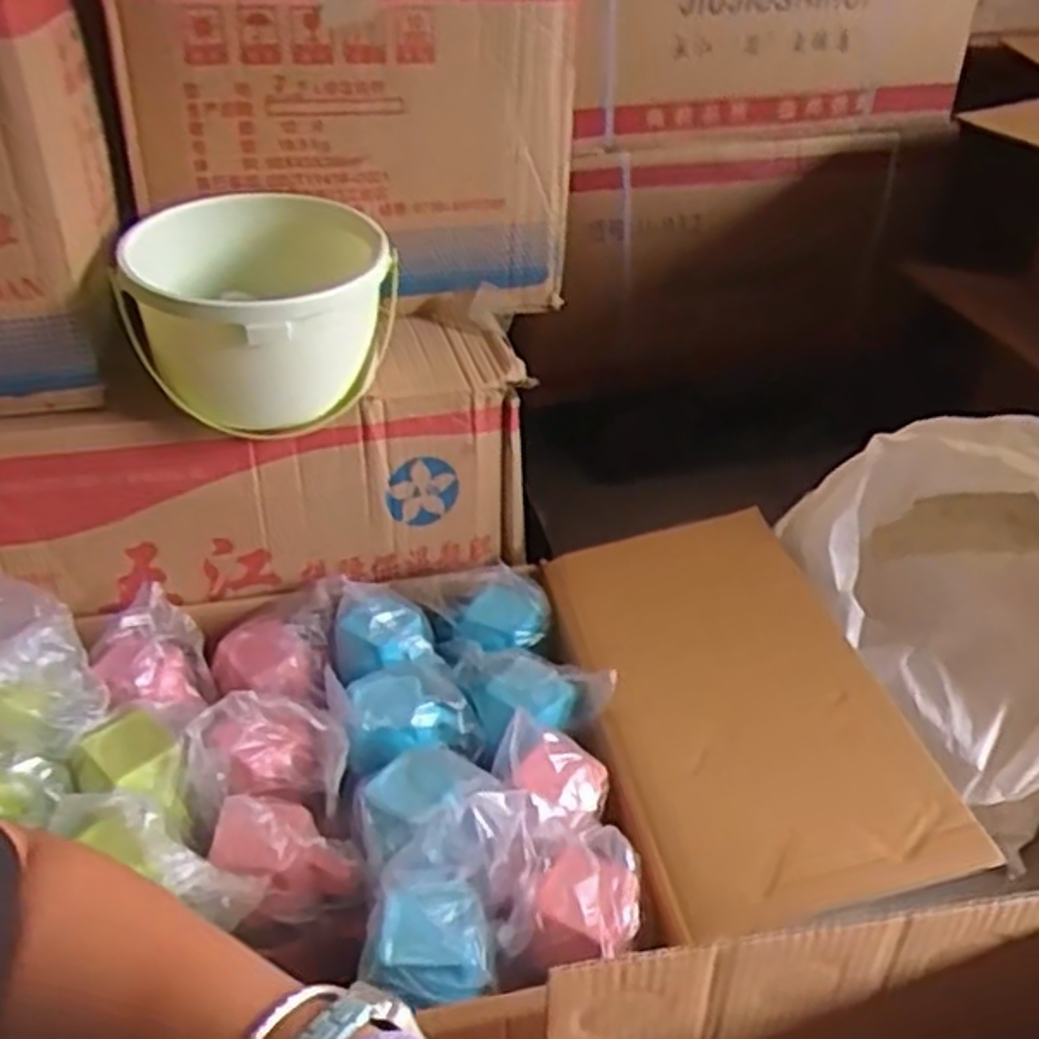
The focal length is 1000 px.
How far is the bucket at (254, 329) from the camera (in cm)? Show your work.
Edges: (114, 296), (397, 296)
Actual span ≈ 25.3 cm
Span in pixels = 397 − 114 = 283 px
Distance = focal length × actual span ÷ span in pixels = 1000 × 25.3 ÷ 283 = 89.4 cm
